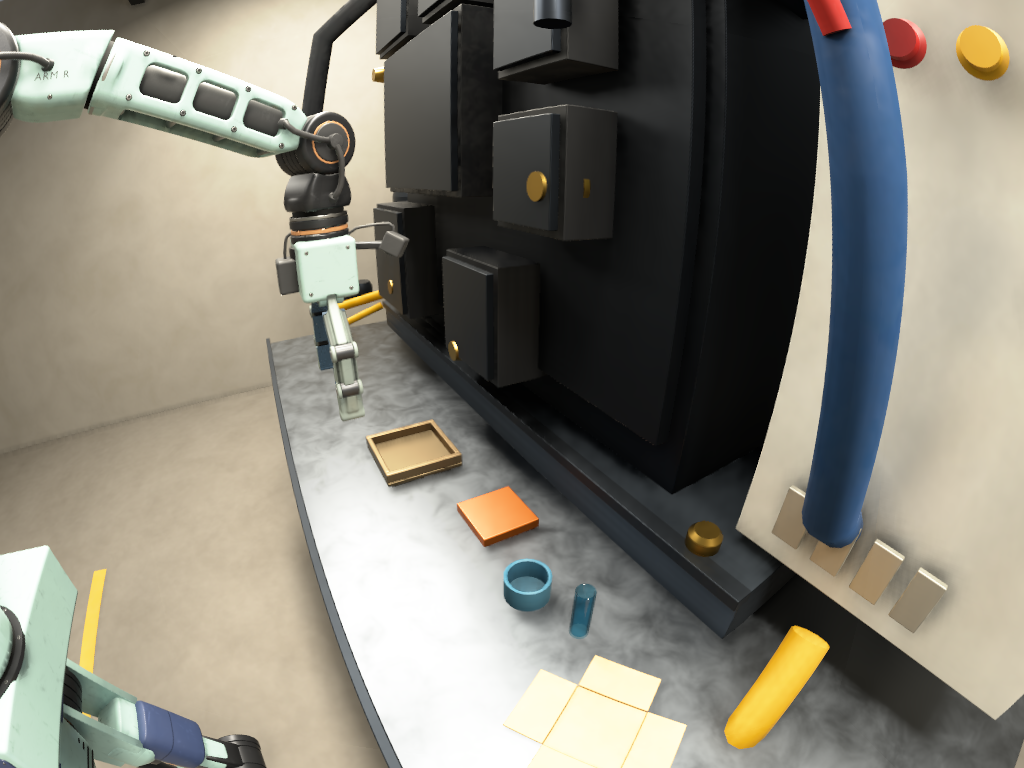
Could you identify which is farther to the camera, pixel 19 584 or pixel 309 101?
pixel 309 101

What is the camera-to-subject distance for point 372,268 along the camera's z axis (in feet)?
10.015

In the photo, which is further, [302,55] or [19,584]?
[302,55]

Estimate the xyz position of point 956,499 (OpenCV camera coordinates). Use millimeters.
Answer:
(420, 109, 301)

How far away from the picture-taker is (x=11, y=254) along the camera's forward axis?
1673mm

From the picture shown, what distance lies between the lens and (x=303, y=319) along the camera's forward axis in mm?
2938

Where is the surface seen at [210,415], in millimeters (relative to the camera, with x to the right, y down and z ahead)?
(-1907, 199, 2594)

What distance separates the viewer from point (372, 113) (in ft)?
8.590

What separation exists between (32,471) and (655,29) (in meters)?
3.610

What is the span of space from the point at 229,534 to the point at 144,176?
2134mm

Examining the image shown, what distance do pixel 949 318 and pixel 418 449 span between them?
879 mm

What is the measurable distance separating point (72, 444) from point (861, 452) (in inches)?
145.38

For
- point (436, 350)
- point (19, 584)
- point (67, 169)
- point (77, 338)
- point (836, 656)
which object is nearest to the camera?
point (19, 584)

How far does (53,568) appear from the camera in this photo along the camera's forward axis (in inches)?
12.95

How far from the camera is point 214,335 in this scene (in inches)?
104.35

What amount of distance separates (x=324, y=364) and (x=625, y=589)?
1.696 ft

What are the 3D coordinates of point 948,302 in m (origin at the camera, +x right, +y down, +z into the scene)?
(0.382, -0.071, 0.289)

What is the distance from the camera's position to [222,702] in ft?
3.370

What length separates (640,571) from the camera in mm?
652

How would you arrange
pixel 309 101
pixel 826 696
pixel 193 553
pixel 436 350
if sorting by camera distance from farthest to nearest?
pixel 193 553 → pixel 309 101 → pixel 436 350 → pixel 826 696

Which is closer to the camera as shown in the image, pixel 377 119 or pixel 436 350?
pixel 436 350

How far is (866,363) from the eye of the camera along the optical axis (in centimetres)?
28.1

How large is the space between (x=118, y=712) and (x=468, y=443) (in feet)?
2.715
